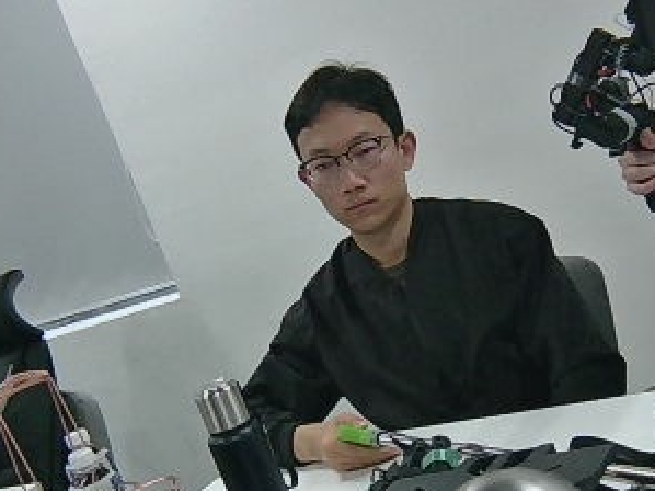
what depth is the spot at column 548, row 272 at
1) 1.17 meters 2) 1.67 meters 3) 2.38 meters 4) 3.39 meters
2
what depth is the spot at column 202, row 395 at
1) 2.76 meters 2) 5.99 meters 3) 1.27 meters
3
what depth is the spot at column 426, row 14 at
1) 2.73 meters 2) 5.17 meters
1
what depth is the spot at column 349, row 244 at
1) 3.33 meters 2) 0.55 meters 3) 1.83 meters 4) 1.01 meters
3
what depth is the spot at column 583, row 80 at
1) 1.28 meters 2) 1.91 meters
1
